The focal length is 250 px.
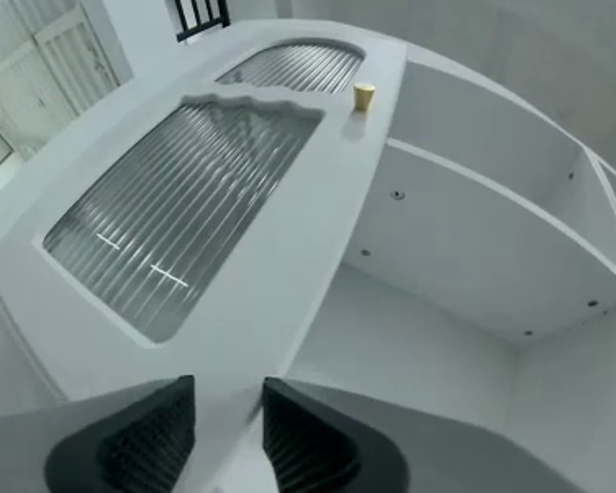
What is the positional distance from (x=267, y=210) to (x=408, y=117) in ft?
1.553

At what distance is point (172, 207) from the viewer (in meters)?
0.173

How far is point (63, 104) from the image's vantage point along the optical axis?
5.407 feet

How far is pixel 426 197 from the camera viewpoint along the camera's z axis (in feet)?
0.892

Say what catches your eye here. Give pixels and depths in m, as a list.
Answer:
- small knob [364, 99]: 0.222 m
- cabinet door [172, 202]: 0.175 m

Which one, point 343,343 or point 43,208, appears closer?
point 43,208

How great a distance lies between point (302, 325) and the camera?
0.128 m

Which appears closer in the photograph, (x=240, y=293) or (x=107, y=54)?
(x=240, y=293)

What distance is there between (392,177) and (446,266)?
14.9 centimetres

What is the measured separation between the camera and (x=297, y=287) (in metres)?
0.137

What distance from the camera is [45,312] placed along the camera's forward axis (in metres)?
0.101

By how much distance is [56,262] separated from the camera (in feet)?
0.414

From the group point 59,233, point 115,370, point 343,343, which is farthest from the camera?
point 343,343

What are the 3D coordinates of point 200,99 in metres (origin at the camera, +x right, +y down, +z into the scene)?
(-0.118, -0.183, 0.258)

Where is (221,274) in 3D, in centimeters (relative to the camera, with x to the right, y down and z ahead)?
(-4.7, 1.5, 13.1)

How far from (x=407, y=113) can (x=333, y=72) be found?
0.250m

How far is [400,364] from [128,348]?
36.6 centimetres

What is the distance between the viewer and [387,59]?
33.0 cm
